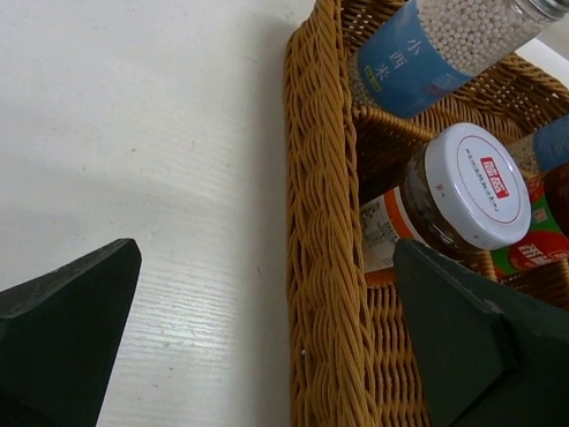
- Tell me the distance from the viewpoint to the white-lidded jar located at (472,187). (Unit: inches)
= 7.9
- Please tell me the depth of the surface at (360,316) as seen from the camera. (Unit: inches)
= 7.9
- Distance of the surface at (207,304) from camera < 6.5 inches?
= No.
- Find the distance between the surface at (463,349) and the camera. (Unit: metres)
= 0.095
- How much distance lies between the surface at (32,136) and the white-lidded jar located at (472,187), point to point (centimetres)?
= 20.7
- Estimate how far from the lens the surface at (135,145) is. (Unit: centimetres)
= 23.8
